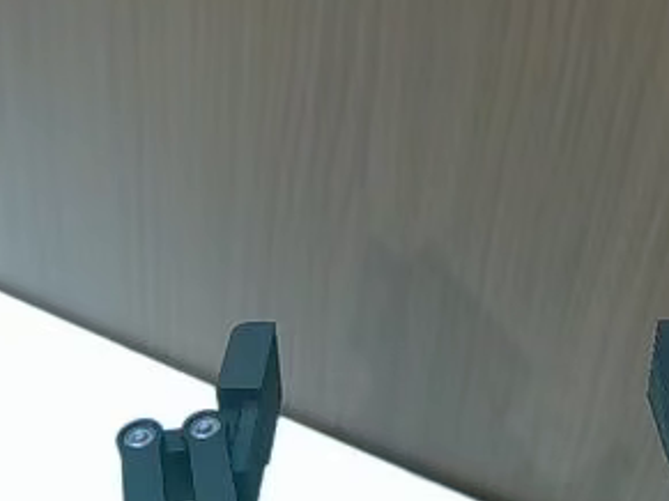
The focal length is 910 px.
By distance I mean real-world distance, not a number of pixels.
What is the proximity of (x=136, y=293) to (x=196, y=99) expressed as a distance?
132mm

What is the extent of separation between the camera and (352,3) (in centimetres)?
35.3

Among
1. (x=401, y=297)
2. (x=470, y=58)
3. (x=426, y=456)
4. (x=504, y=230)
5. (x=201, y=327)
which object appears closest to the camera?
(x=470, y=58)

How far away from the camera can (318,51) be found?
14.63 inches

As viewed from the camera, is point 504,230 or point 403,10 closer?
point 403,10

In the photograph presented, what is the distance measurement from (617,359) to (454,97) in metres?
0.130

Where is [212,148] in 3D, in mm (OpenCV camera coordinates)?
(-56, -48, 425)

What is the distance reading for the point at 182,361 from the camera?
51.0 centimetres

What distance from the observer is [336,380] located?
461 millimetres

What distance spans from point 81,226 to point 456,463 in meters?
0.231

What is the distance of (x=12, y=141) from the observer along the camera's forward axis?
49.1cm

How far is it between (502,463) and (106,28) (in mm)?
276

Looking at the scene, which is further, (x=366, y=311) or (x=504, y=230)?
(x=366, y=311)

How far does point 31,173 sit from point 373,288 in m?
0.204

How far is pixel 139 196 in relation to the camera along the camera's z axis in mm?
465

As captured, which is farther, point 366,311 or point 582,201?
point 366,311

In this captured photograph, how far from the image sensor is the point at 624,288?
357mm

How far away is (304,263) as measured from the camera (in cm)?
43.3

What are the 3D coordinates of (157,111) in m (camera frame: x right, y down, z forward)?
(-0.083, -0.066, 0.431)

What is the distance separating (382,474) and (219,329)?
4.39 inches

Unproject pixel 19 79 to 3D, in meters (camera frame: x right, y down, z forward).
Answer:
(-0.159, -0.088, 0.465)

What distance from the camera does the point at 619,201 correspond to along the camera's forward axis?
0.340 metres

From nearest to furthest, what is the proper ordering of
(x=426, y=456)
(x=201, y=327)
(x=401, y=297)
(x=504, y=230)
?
1. (x=504, y=230)
2. (x=401, y=297)
3. (x=426, y=456)
4. (x=201, y=327)
